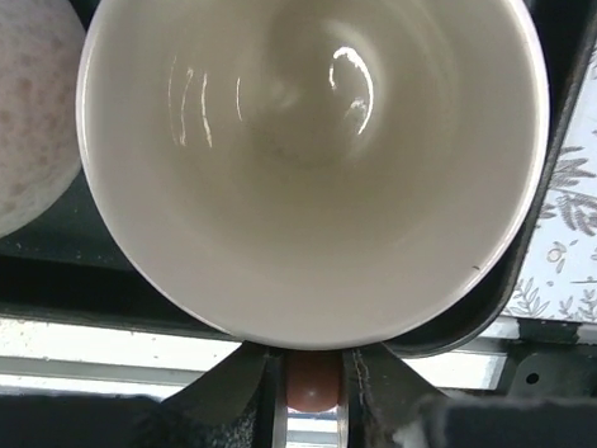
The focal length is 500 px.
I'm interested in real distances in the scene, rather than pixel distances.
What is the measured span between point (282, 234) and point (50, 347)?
0.499 ft

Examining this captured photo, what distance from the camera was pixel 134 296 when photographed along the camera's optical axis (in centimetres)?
20.1

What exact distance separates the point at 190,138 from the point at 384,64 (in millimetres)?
51

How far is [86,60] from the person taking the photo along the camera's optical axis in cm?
8.3

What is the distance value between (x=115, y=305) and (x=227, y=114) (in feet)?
0.345

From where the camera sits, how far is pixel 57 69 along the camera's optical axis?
0.131 meters

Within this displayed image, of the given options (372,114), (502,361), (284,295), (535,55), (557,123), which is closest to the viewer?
(535,55)

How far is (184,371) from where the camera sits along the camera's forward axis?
225 millimetres

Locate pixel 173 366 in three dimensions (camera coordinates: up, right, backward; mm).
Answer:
(-64, -56, -221)

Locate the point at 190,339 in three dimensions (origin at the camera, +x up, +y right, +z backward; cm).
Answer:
(-5.0, -4.7, -21.5)

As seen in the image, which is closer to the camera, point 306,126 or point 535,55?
point 535,55

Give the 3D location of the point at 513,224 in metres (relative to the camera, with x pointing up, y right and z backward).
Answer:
(0.000, 0.039, -0.089)

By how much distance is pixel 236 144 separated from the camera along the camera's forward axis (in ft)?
0.428

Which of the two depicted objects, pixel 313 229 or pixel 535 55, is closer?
pixel 535 55

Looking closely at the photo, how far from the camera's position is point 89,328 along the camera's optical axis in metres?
0.214

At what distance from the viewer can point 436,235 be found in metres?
0.102

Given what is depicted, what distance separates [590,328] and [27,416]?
252 mm

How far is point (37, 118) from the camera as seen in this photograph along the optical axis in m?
0.124

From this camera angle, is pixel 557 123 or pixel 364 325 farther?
pixel 557 123

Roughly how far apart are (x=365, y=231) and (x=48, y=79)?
87mm

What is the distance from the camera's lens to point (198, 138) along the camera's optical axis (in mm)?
117

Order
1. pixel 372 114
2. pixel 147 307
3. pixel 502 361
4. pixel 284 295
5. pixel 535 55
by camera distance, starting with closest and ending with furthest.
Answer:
pixel 535 55 < pixel 284 295 < pixel 372 114 < pixel 147 307 < pixel 502 361

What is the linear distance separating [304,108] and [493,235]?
6.9cm
